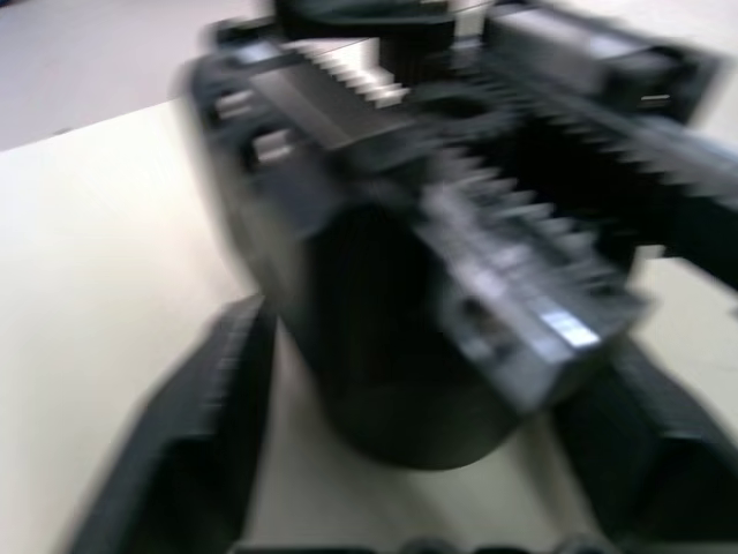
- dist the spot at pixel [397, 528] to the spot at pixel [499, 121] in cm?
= 6.9
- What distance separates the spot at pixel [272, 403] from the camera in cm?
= 9.2
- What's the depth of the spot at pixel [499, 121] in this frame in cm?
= 6.6
